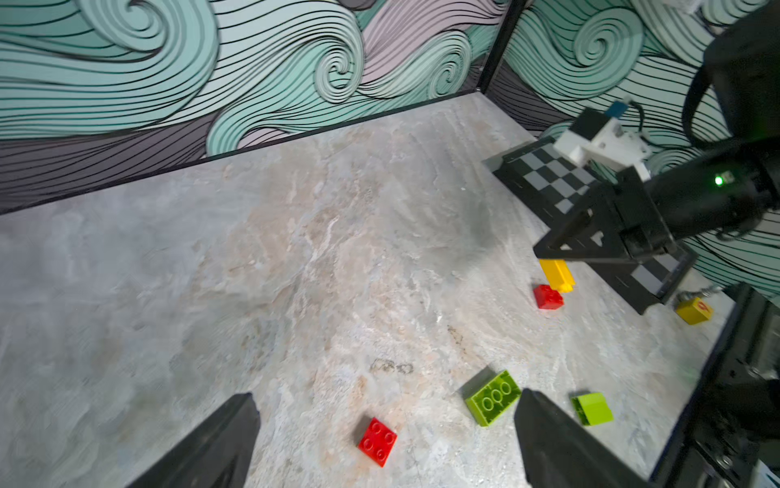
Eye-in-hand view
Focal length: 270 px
### Suppose you drive the end effector forward by 120 millimetres. Would you still come up short of the long lime green lego brick at column 497, row 395?
yes

### Suppose you drive the end effector forward by 100 millimetres. Would you still come up short of the yellow lego brick at column 553, row 266?
yes

### Side offset from my fingertips to the yellow lego brick at column 553, row 266?
Around 190 millimetres right.

